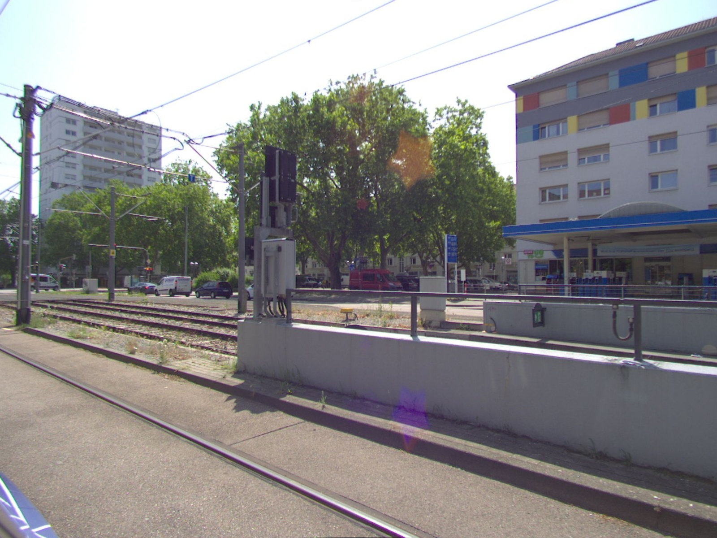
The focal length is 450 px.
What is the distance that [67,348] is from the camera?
9.40 meters

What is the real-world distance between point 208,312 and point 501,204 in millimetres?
47693

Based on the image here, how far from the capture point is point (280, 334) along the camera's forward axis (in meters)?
14.5

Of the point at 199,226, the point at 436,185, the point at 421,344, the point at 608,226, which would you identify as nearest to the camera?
the point at 421,344

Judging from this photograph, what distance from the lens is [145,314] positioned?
22099 millimetres

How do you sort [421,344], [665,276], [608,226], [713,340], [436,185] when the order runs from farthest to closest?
[436,185] → [665,276] → [608,226] → [421,344] → [713,340]

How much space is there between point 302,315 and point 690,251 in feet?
79.7

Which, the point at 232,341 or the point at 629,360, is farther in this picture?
the point at 232,341

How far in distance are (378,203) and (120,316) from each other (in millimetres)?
36130

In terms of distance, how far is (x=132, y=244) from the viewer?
222 feet

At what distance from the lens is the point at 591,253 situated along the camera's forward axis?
36256mm

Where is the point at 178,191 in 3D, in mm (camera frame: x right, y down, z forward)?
(-29428, -12244, 72925)

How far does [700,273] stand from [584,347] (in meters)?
29.5

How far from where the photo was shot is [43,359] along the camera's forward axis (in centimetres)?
815

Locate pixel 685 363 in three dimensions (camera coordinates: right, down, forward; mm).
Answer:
(6417, 1810, 8778)

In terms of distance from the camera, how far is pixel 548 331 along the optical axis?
442 inches

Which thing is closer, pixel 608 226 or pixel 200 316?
pixel 200 316

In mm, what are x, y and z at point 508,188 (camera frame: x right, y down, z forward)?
(20700, -10839, 61675)

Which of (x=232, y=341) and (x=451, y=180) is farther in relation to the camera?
(x=451, y=180)

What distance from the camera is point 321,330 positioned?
15315 millimetres

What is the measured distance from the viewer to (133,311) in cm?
2338

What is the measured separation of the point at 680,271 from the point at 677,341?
95.6 ft

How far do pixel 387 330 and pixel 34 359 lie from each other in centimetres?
869
